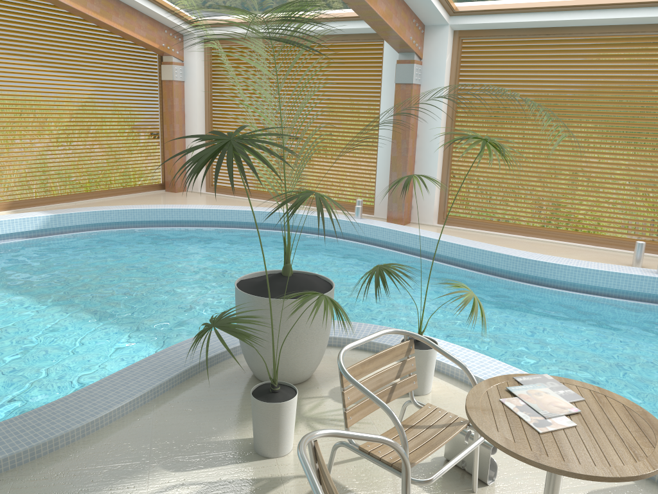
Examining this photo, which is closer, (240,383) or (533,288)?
(240,383)

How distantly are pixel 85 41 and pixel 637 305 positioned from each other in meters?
9.70

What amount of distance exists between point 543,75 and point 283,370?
6.72 meters

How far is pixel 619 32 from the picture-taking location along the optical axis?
7.60 metres

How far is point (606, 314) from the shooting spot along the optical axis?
613 cm

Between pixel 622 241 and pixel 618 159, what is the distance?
116cm

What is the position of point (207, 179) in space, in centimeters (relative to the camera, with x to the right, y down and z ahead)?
(-250, -138, 1174)

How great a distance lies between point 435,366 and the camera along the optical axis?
160 inches

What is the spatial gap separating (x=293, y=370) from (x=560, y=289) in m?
4.54

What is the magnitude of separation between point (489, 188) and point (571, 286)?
9.62m

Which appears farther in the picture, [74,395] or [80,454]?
[74,395]

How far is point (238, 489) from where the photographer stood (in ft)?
8.91

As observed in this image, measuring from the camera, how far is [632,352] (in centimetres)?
515

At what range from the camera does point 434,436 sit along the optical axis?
2.59m

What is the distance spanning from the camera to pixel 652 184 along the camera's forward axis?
15218mm

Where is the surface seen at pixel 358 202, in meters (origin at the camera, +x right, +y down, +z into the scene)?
(0.50, -0.73, 9.47)

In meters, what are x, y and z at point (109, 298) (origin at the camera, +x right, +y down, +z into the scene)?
(-2.32, 0.54, 6.04)

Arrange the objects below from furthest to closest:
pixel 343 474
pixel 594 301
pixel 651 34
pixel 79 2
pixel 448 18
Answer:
pixel 79 2 → pixel 448 18 → pixel 651 34 → pixel 594 301 → pixel 343 474

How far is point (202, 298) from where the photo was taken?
241 inches

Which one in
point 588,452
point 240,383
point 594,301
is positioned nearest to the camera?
point 588,452

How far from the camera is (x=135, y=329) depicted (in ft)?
17.2

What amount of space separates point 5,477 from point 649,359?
494 centimetres
